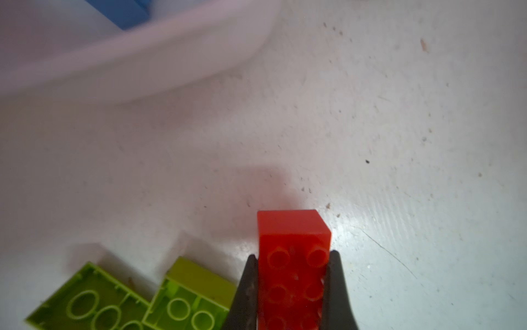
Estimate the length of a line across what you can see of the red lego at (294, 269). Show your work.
Real size ≈ 2.9 cm
Edges: (258, 270), (325, 269)
Size in pixels = sqrt((325 - 258)^2 + (270 - 269)^2) = 67 px
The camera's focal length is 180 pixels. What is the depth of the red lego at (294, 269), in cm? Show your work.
Distance = focal length * real size / size in pixels = 180 * 2.9 / 67 = 7.8 cm
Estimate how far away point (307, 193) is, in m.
0.12
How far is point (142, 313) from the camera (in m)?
0.12
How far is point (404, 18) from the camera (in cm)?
11.6
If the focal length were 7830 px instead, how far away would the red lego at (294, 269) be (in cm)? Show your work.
Distance = focal length * real size / size in pixels = 7830 * 2.9 / 67 = 338.9 cm
